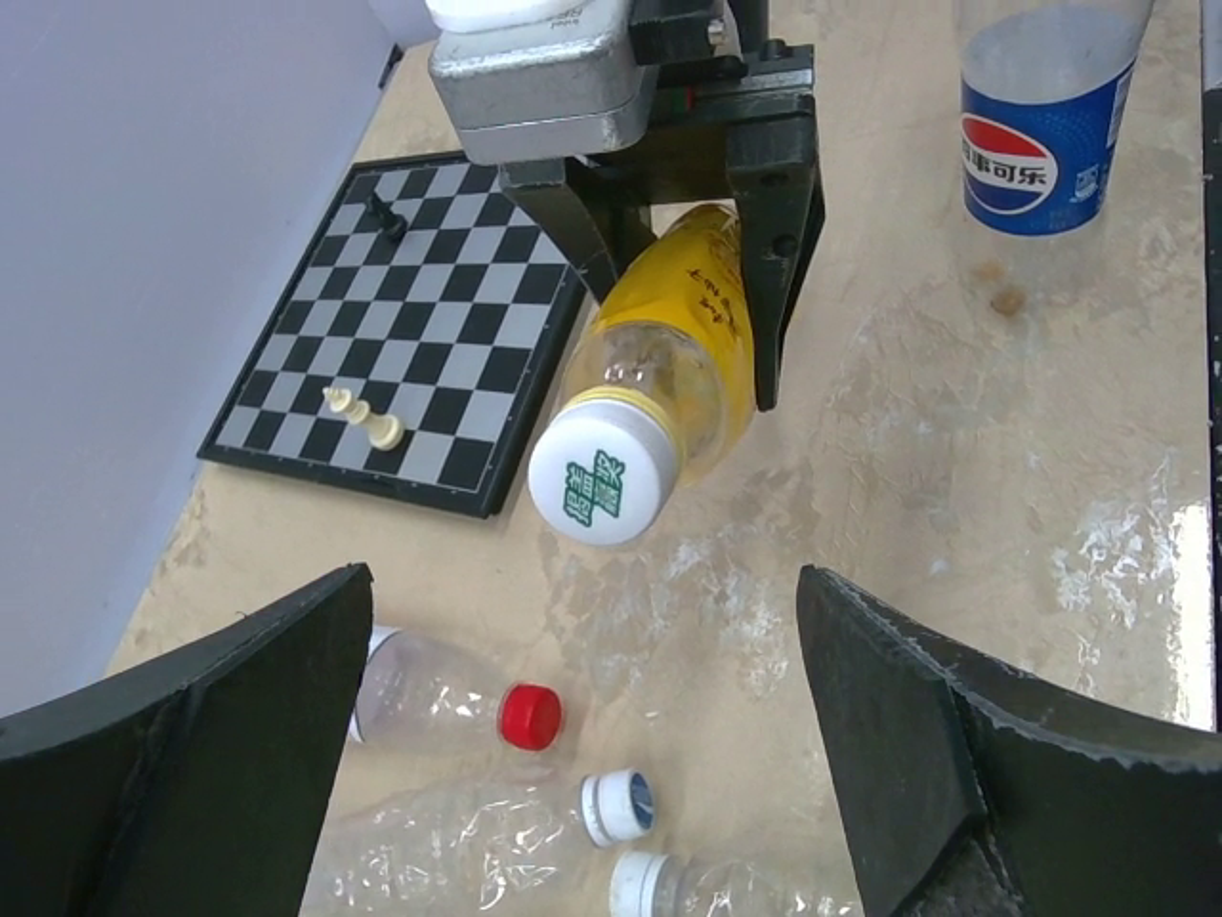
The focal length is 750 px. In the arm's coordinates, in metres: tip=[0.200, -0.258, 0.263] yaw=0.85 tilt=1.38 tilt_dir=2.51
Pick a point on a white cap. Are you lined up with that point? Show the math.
White cap: at (604, 459)
Where the gripper would land if lowered vertically: (834, 757)
Offset right in the image ≈ 0.007 m (measured in the arm's xy plane; from this camera angle, the point appears left of the landing spot)
Offset up in the image ≈ 0.025 m
Image right, in the arm's axes = (cos(yaw), sin(yaw)) = (cos(0.85), sin(0.85)) = (0.660, 0.751)
Image up, in the arm's axes = (-sin(yaw), cos(yaw)) = (-0.751, 0.660)
Move = offset right × image right + offset up × image up = 0.007 × (0.660, 0.751) + 0.025 × (-0.751, 0.660) = (-0.014, 0.022) m
Target = tip + move = (0.200, -0.258) + (-0.014, 0.022) = (0.186, -0.236) m
Length of the move = √((-0.014)² + 0.022²) = 0.026 m
Lined up (within 0.02 m)? 0.026 ≥ 0.02, so no
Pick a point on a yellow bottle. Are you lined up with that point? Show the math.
Yellow bottle: at (659, 381)
Where the gripper would land if lowered vertically: (834, 757)
Offset right in the image ≈ 0.015 m (measured in the arm's xy plane; from this camera angle, the point appears left of the landing spot)
Offset up in the image ≈ 0.053 m
Image right, in the arm's axes = (cos(yaw), sin(yaw)) = (cos(0.85), sin(0.85)) = (0.660, 0.751)
Image up, in the arm's axes = (-sin(yaw), cos(yaw)) = (-0.751, 0.660)
Move = offset right × image right + offset up × image up = 0.015 × (0.660, 0.751) + 0.053 × (-0.751, 0.660) = (-0.030, 0.046) m
Target = tip + move = (0.200, -0.258) + (-0.030, 0.046) = (0.170, -0.212) m
Length of the move = √((-0.030)² + 0.046²) = 0.055 m
Lined up (within 0.02 m)? 0.055 ≥ 0.02, so no
